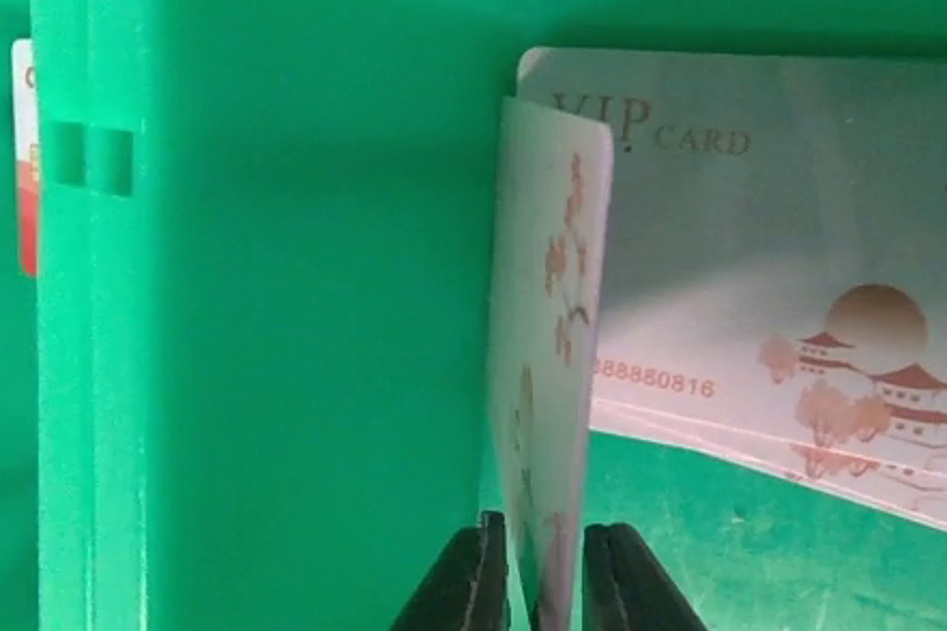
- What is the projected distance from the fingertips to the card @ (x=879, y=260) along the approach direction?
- About 1.2 in.
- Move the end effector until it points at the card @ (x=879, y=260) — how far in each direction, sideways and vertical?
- 1.8 in right and 1.0 in up to line up with the card @ (x=879, y=260).
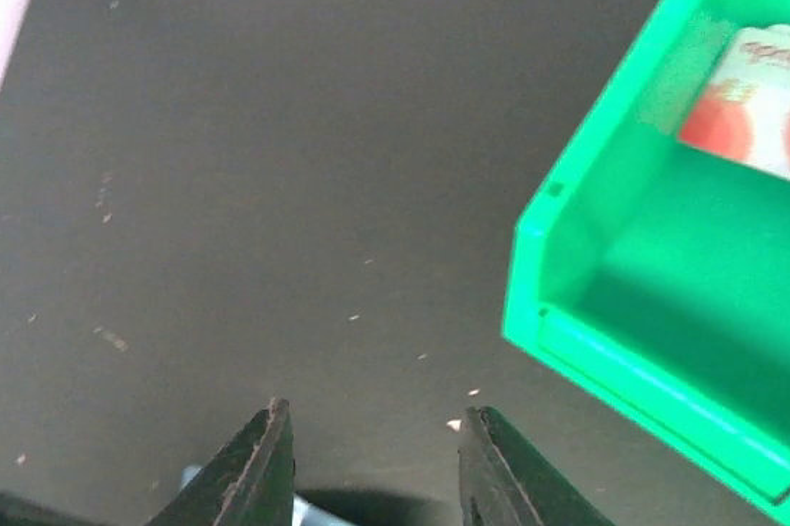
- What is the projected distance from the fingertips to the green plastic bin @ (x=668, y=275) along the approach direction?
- About 5.4 in.
